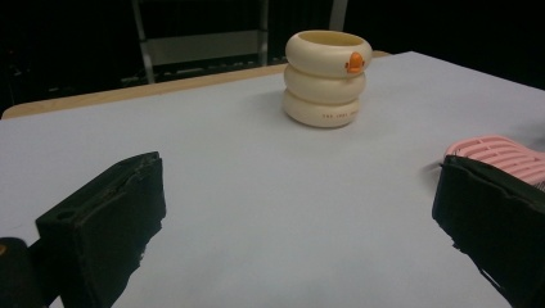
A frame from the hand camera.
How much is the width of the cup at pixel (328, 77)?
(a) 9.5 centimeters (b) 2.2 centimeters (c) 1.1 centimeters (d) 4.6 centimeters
(a) 9.5 centimeters
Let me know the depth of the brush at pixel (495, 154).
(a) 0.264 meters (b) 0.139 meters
(a) 0.264 meters
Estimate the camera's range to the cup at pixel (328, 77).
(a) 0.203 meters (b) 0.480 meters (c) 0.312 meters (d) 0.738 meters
(c) 0.312 meters
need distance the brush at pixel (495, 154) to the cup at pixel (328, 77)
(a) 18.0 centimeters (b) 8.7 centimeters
(a) 18.0 centimeters
